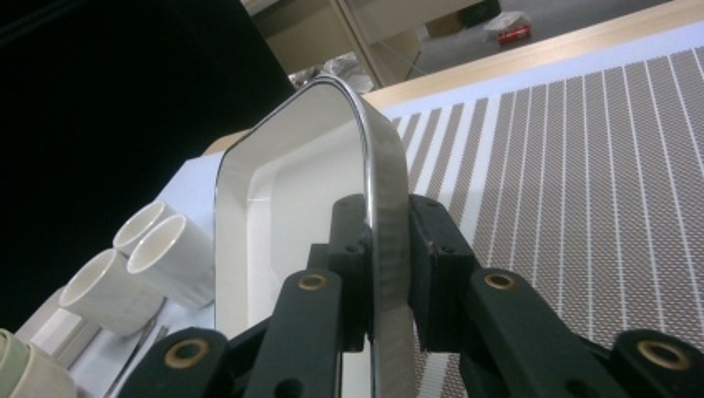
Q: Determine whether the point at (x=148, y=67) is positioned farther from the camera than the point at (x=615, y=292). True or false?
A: True.
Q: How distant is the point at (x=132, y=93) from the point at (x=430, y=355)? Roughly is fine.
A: 1331 mm.
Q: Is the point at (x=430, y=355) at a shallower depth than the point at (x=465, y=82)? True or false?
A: True.
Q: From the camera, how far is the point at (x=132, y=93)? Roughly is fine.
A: 1188 mm.
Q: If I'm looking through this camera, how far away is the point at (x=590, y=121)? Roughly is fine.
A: 251 mm.
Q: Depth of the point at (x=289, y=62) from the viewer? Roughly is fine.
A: 1837 mm.
